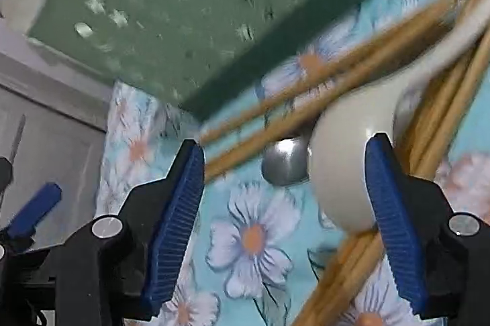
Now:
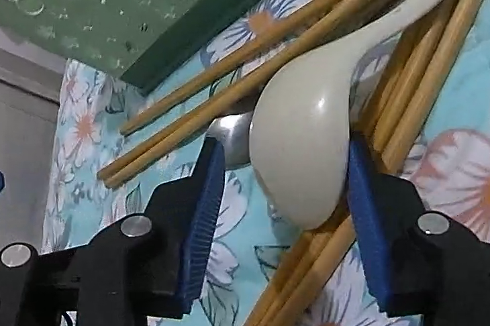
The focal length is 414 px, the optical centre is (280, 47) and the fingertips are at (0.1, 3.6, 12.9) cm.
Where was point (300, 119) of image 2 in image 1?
[349, 144]
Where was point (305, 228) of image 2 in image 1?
[351, 233]
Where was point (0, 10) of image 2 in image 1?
[70, 43]
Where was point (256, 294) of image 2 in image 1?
[307, 291]
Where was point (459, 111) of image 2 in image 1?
[476, 137]
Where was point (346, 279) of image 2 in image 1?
[385, 274]
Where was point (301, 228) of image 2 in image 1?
[347, 234]
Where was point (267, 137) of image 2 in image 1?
[321, 159]
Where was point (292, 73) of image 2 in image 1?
[342, 106]
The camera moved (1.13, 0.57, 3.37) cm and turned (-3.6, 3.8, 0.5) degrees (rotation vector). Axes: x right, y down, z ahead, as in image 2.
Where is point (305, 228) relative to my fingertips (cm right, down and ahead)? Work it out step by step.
In image 1: (351, 233)
Lens distortion: too large to triangulate
Depth ≈ 12.7 cm
Right of the camera ≈ 0.8 cm
Down from the camera ≈ 6.0 cm
From the fingertips = (right, down, depth) − fingertips = (0.8, 6.0, 12.7) − (0.1, 3.6, 12.9) = (0.7, 2.4, -0.2) cm
Would the fingertips close on that exact spot? no
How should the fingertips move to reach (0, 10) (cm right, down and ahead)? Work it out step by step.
In image 1: (70, 43)
Lens distortion: too large to triangulate
Depth ≈ 19.2 cm
Right of the camera ≈ -15.7 cm
Down from the camera ≈ -2.1 cm
From the fingertips = (right, down, depth) − fingertips = (-15.7, -2.1, 19.2) − (0.1, 3.6, 12.9) = (-15.8, -5.7, 6.3) cm
Would the fingertips close on that exact spot? no
